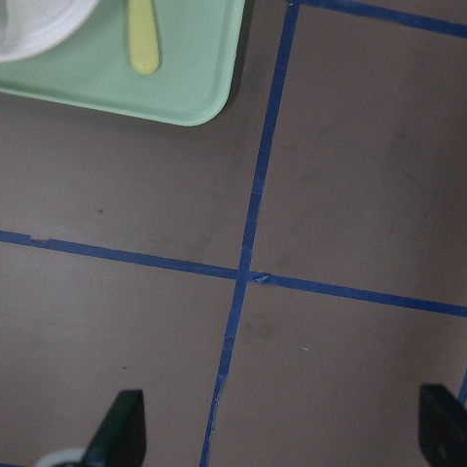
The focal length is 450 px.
- How far do you have to raise or lower the gripper, in its own frame, to point straight at the plate at pixel (27, 28)? [m]
- Up: 0.197 metres.
- What's the approach distance from the fingertips to the plate at pixel (27, 28)? [m]
- Around 0.208 metres.
- How far is the plate at pixel (27, 28) laterally from where the fingertips are? [m]
- Left: 0.182 metres.
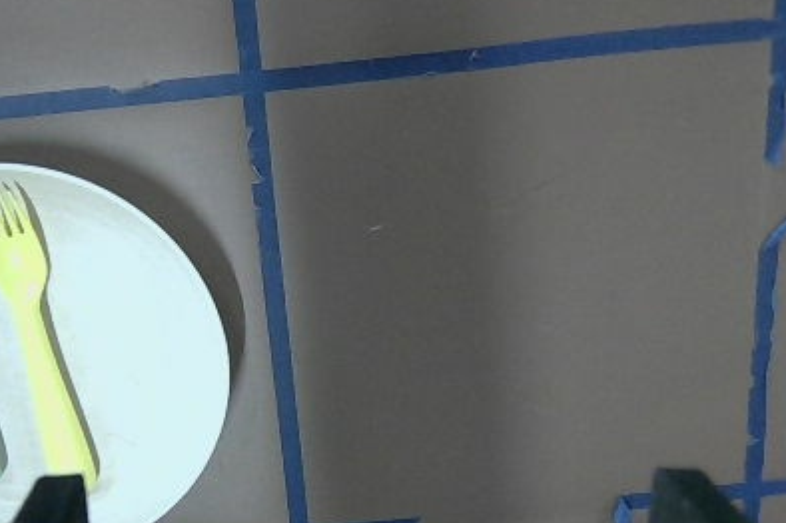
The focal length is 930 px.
- What's the approach distance from the fingertips to the plate at pixel (138, 328)? [m]
- Around 0.286 metres.
- How far is the fork at pixel (18, 262) laterally from where the fingertips are? [m]
- Left: 0.147 metres.
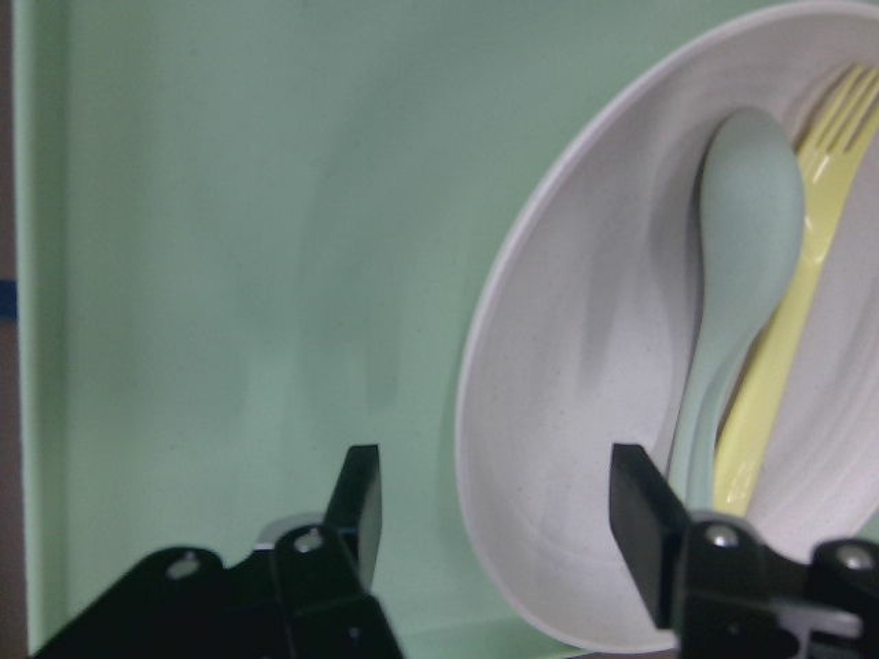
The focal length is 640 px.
- What's the approach distance from the fingertips to the plate at pixel (578, 353)? [m]
- Around 0.034 metres.
- How far is the plate at pixel (578, 353) laterally from where the fingertips are? [m]
- Right: 0.025 metres.
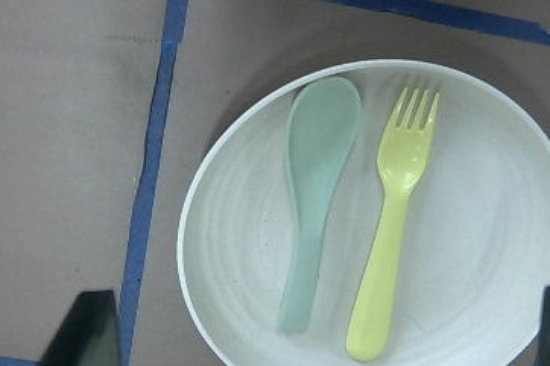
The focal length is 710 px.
- What's the approach distance from the fingertips to the plate at pixel (488, 242)? [m]
- Around 0.219 metres.
- How far is the fork at pixel (407, 135) laterally from where the fingertips are? [m]
- Right: 0.049 metres.
